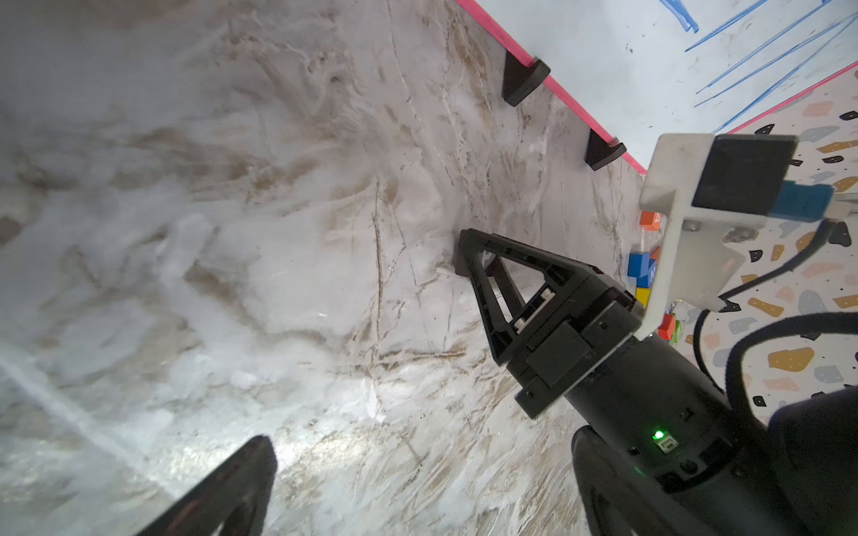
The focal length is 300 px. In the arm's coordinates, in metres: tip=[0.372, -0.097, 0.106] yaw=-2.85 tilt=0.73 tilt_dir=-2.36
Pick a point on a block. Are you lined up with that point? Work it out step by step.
Block: at (639, 259)
Where the gripper would land if lowered straight down: (321, 355)
Error right in the picture ~ 0.414 m
Error up in the picture ~ 0.026 m
Picture right, in the arm's axes = (cos(yaw), sin(yaw)) = (cos(-2.85), sin(-2.85)) = (-0.958, -0.287)
Picture up, in the arm's axes = (-sin(yaw), cos(yaw)) = (0.287, -0.958)
Move = error right * picture right + error up * picture up = 0.414 * (-0.958, -0.287) + 0.026 * (0.287, -0.958) = (-0.389, -0.144) m
New position = tip + move = (0.372, -0.097) + (-0.389, -0.144) = (-0.017, -0.241) m
Distance to move = sqrt((-0.389)**2 + (-0.144)**2) = 0.415 m
Lined up (within 0.02 m)? 0.415 >= 0.02, so no
